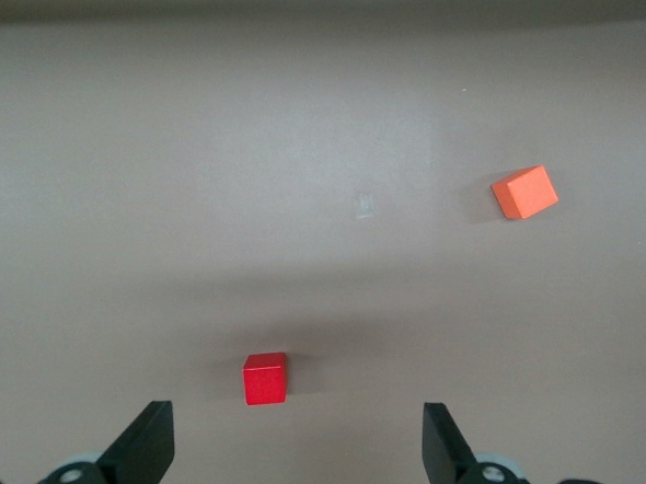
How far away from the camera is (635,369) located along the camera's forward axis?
0.578m

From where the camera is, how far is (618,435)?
58.5 cm

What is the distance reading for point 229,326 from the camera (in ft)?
1.850

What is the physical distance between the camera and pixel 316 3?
53.6 centimetres

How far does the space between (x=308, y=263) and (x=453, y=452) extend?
1.476 feet

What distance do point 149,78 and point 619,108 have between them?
1.993ft

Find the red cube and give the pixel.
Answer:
(265, 380)

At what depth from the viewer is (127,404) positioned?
0.569 m

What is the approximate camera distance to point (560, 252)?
1.851 ft

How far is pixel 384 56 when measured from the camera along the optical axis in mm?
542

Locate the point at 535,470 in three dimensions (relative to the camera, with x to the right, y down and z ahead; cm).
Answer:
(30.2, 32.4, 58.6)

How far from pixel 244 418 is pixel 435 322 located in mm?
291

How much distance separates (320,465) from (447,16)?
0.620 metres

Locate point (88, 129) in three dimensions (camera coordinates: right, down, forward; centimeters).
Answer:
(-29.9, -14.3, 54.1)

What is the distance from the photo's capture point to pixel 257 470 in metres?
0.580
